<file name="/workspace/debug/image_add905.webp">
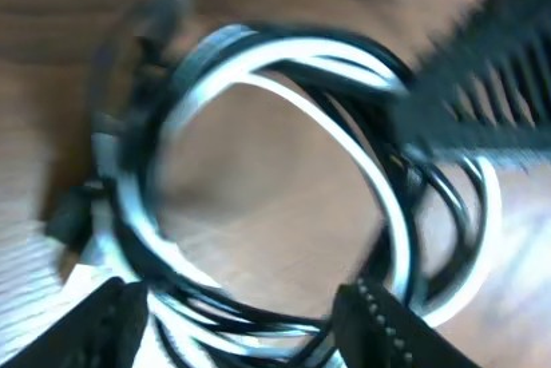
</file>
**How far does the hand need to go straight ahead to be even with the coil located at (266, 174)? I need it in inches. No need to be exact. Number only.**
4

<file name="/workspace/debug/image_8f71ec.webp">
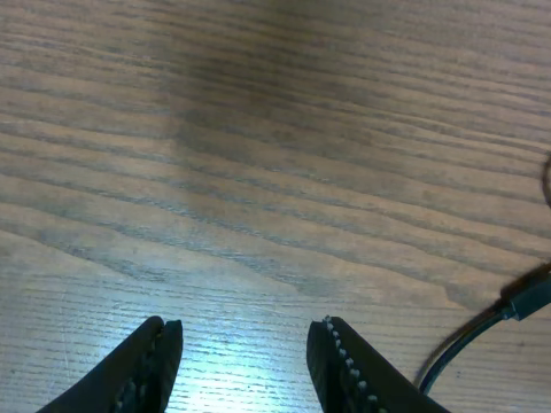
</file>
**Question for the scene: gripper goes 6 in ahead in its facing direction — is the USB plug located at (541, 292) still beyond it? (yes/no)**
no

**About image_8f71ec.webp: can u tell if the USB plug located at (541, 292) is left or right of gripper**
right

